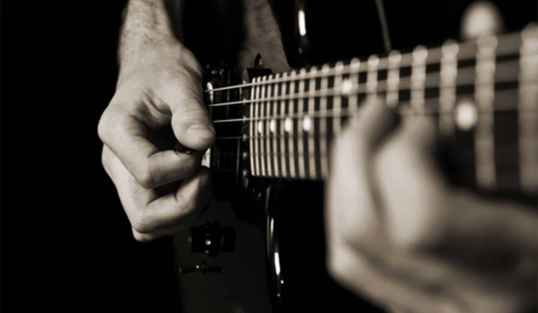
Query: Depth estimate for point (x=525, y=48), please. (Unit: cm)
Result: 28.6 centimetres
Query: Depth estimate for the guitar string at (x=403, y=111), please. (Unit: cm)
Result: 32.3 centimetres
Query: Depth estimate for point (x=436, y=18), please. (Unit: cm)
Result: 39.5 centimetres
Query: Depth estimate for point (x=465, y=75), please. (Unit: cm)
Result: 30.3 centimetres
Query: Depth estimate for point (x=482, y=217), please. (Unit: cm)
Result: 27.9 centimetres
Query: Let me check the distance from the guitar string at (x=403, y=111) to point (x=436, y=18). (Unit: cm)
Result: 9.2 centimetres
